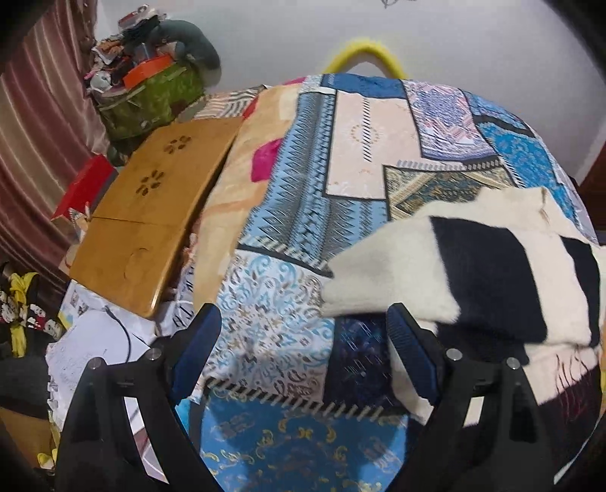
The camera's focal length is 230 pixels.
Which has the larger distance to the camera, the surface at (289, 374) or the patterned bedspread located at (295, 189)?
Of the surface at (289, 374) and the patterned bedspread located at (295, 189), the one sitting further away is the patterned bedspread located at (295, 189).
